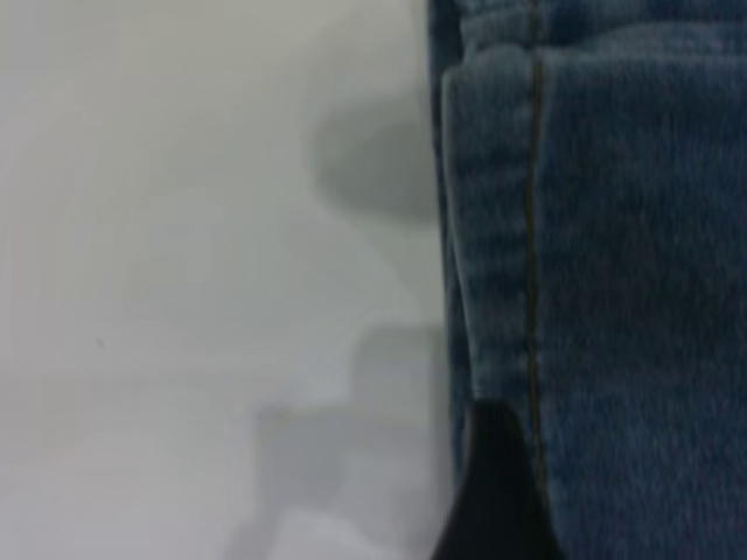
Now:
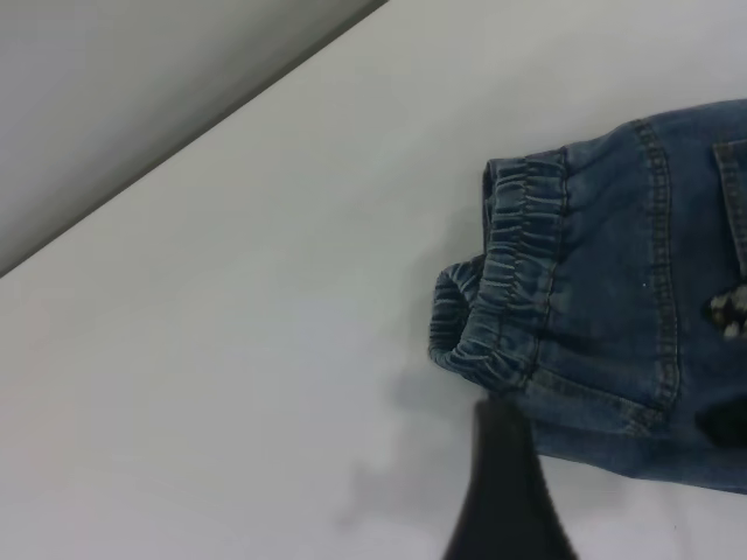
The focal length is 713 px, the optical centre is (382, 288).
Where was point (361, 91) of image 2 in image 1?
out of view
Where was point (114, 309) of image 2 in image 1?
out of view
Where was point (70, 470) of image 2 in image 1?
out of view
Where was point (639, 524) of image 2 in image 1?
out of view
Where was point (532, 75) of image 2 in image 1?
out of view
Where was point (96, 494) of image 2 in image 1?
out of view
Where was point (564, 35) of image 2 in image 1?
out of view
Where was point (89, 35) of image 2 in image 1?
out of view
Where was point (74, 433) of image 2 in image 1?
out of view
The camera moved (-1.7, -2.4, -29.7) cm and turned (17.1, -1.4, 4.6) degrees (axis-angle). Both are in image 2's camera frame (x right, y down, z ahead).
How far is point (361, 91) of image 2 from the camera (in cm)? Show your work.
In image 1: out of view, so can't triangulate
Depth by eye ≈ 51.8 cm
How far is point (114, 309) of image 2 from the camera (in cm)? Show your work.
In image 1: out of view, so can't triangulate
Depth by eye ≈ 51.0 cm
